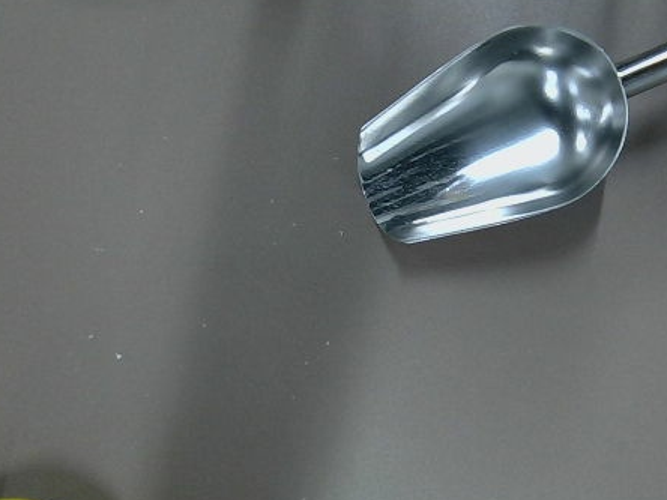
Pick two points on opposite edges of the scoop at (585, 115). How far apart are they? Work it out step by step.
Real span ≈ 8.1 cm
Edge pixels: (556, 27), (606, 176)
Span in the image = √((606 − 556)² + (176 − 27)²) = 157 px
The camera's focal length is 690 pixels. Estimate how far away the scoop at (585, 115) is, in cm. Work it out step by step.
Distance from the camera = focal length × real span ÷ span in the image = 690 × 8.1 ÷ 157 = 35.6 cm
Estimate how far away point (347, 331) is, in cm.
39.1
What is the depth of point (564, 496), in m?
0.384
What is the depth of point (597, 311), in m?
0.391
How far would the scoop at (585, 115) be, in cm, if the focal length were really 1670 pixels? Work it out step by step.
Distance from the camera = focal length × real span ÷ span in the image = 1670 × 8.1 ÷ 157 = 86.2 cm
